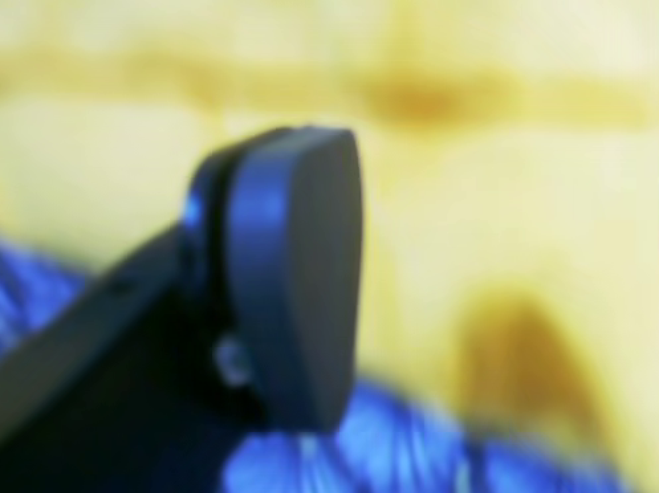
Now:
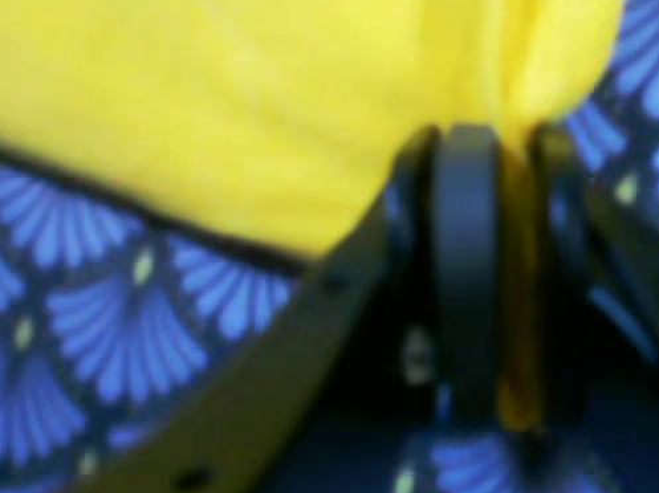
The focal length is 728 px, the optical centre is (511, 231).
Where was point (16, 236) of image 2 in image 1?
hidden
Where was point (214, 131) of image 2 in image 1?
hidden
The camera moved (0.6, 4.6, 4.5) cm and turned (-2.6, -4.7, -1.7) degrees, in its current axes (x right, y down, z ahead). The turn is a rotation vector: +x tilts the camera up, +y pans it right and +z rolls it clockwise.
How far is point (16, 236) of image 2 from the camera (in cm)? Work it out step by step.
In image 1: hidden, so can't triangulate
Depth: about 13.1 cm
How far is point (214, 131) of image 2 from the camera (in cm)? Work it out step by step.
In image 1: hidden, so can't triangulate
Depth: about 11.9 cm
